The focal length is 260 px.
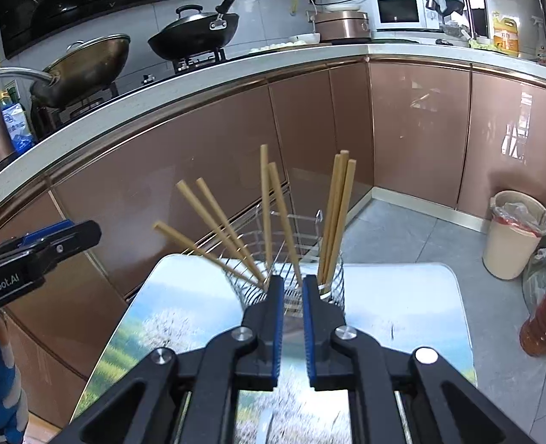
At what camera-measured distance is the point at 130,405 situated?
2.07 inches

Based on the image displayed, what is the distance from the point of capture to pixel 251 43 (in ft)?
3.662

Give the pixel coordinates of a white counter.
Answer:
(211, 82)

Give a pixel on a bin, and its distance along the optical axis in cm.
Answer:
[515,232], 59.6 cm

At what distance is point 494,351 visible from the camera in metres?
0.548

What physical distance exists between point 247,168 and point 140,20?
31.64 inches

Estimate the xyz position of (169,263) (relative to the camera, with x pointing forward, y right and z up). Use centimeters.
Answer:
(53.2, -22.2, -9.0)

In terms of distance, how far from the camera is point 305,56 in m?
0.660

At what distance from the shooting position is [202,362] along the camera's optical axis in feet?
0.219

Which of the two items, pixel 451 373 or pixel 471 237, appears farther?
pixel 471 237

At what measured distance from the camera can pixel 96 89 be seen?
509mm

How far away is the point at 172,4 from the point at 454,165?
4.532ft

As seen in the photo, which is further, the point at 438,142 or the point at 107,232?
the point at 438,142

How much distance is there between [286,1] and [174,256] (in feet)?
4.871

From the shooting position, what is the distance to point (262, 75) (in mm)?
595

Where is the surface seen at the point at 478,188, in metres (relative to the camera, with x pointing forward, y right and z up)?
(0.851, 0.861, 0.132)

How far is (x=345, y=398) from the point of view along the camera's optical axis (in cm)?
26.4

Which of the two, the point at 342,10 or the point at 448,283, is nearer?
the point at 448,283

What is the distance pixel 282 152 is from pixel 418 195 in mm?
766
